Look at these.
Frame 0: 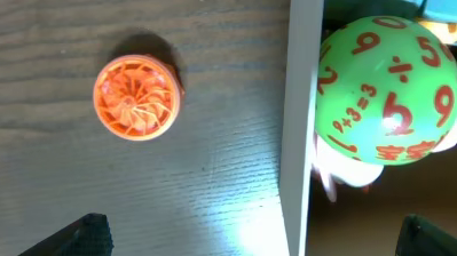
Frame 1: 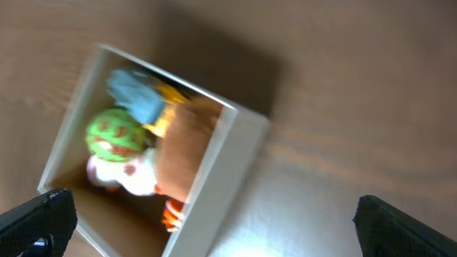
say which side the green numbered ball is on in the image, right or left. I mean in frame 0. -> Right
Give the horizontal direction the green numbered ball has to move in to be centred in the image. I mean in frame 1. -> Right
